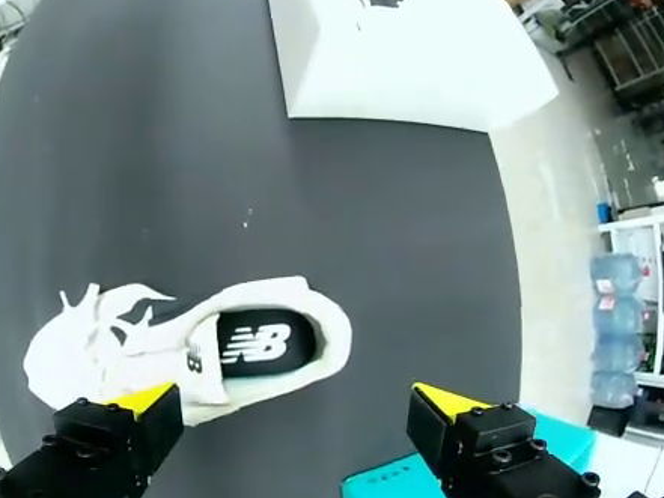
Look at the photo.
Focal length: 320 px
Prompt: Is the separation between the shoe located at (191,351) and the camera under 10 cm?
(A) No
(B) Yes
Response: A

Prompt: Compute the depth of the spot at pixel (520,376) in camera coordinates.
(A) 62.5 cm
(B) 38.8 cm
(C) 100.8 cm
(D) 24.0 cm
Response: B

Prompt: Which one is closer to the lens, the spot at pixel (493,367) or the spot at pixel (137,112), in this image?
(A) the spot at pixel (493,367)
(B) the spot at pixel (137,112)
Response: B

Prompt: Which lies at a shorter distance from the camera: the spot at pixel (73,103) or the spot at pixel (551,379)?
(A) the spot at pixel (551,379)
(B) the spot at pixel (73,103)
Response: B

